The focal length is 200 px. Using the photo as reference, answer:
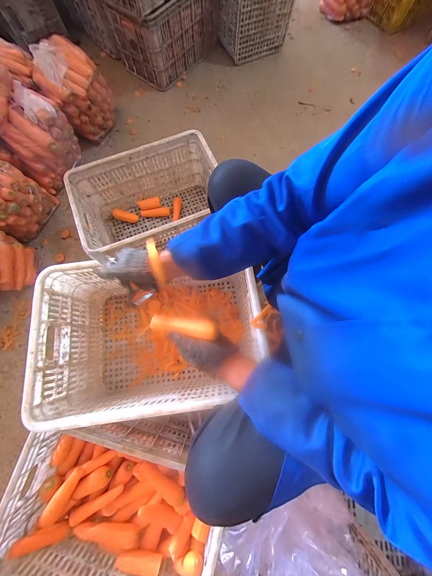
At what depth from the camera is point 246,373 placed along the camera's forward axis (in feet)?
1.138

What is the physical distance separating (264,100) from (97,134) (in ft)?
3.195

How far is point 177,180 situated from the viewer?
0.954 metres

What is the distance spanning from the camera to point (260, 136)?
3.767ft

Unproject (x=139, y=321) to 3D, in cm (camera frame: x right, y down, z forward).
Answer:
(-32.2, 14.0, 84.7)

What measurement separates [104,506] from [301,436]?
26.60 inches

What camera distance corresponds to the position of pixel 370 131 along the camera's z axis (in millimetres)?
196

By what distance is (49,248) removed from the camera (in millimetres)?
980

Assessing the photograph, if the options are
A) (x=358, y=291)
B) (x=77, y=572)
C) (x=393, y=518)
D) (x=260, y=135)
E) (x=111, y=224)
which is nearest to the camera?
(x=358, y=291)

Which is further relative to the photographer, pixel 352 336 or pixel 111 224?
pixel 111 224

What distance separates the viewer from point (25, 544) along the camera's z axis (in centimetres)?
53.5

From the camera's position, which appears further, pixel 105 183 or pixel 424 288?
pixel 105 183

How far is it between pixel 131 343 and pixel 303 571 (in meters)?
0.764

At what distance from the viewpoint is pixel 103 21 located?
121.8cm

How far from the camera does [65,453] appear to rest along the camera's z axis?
0.622 m

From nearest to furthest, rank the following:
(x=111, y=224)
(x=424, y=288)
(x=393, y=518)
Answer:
(x=424, y=288) → (x=393, y=518) → (x=111, y=224)

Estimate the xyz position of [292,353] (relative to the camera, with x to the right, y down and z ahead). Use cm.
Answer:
(11.5, 9.8, 30.4)

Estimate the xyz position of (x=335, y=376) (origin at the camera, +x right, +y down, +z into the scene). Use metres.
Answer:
(0.121, 0.089, 0.205)

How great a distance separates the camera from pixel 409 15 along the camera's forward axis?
1.267 meters

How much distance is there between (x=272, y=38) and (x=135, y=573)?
251.9 centimetres

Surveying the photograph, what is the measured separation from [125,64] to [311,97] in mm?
1220

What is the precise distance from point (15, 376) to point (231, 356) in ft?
3.293
